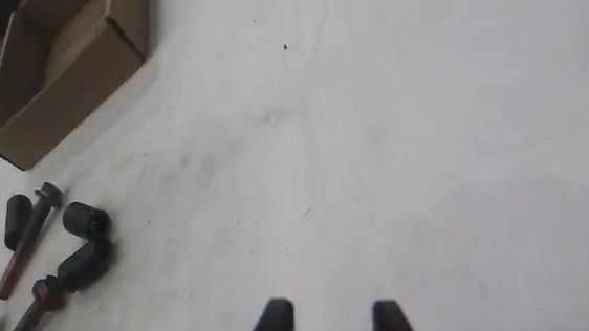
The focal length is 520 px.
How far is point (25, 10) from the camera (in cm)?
52.8
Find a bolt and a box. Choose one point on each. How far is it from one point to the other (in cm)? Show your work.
Bolt: at (49, 195), depth ≈ 36.9 cm
Box: at (78, 69), depth ≈ 37.9 cm
Gap across the image ≈ 9.2 cm
Depth gap = 37.9 − 36.9 = 1.0 cm
Total distance = √(gap across the image² + depth gap²) = √(9.2² + 1.0²) = 9.3 cm
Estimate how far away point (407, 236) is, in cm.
19.8
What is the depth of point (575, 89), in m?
0.188
